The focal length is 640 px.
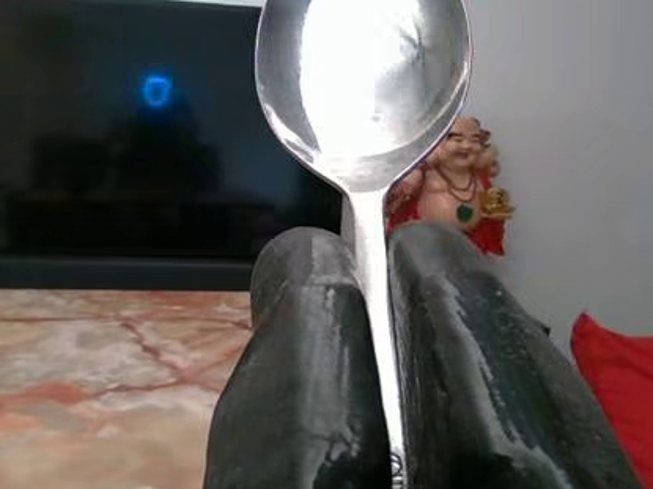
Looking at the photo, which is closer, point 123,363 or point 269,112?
point 269,112

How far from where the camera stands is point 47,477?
1.393 ft

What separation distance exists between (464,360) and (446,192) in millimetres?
1494

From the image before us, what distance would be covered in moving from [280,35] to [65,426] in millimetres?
466

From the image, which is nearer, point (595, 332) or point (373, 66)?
point (373, 66)

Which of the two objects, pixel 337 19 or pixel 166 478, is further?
pixel 166 478

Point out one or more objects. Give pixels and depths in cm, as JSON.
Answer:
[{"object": "spoon", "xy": [364, 44], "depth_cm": 11.9}]

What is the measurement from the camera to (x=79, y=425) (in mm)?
500

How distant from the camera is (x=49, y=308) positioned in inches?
32.09

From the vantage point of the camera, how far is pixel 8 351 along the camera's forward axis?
65.1cm

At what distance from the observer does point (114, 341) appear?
0.70 metres

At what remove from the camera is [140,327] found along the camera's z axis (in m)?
0.75

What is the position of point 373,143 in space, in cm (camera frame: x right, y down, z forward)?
(0.8, -1.9, 11.9)

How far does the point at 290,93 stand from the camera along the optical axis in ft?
0.40

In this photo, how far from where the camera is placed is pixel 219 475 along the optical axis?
0.06 metres

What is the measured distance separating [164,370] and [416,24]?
1.840 feet

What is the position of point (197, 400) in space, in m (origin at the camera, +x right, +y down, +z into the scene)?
(-0.118, 0.141, 0.563)

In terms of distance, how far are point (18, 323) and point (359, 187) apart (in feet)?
2.47
